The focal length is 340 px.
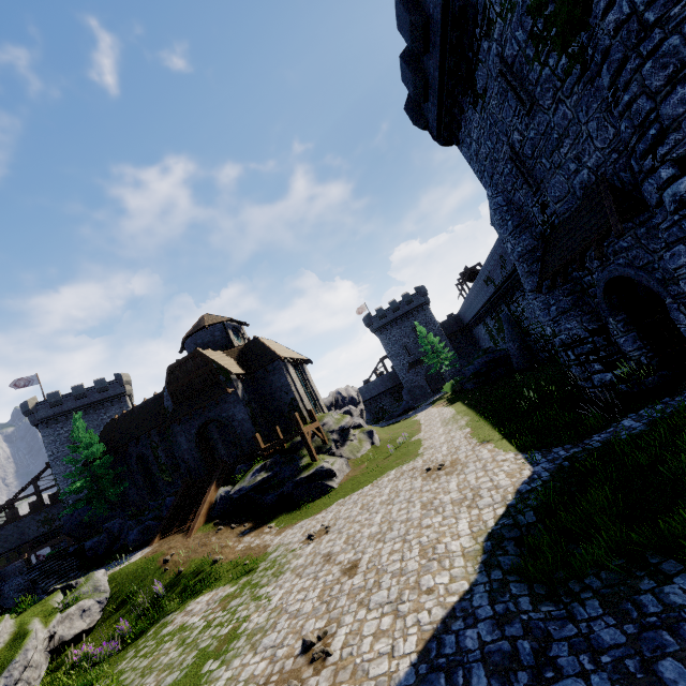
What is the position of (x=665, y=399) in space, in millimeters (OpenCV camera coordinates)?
(9779, 1709, 10414)

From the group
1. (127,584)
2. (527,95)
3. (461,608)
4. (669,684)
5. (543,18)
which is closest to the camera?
(669,684)

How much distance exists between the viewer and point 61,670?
38.5 feet

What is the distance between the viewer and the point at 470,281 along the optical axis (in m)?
51.4

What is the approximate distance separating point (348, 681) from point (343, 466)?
16.8 m

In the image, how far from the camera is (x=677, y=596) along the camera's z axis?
4547mm

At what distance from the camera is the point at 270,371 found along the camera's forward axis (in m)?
28.3

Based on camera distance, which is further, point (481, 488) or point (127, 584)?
point (127, 584)

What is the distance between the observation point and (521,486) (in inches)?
364

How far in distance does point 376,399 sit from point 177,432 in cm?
4020

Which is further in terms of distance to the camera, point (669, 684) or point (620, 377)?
point (620, 377)

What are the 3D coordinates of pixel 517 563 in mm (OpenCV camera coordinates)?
(3178, 4019, 6258)

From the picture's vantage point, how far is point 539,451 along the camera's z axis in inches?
439

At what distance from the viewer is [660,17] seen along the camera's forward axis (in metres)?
6.26

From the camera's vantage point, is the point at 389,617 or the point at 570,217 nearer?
the point at 389,617

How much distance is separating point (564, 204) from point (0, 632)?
79.3ft

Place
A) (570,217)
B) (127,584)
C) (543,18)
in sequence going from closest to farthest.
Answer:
1. (543,18)
2. (570,217)
3. (127,584)

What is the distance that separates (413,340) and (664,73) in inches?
2035

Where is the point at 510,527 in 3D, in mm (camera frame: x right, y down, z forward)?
(3746, 4129, 7660)

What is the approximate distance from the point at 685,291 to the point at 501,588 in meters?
7.73

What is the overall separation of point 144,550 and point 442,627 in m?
18.9

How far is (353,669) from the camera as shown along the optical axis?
18.2ft

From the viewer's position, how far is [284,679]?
611 centimetres
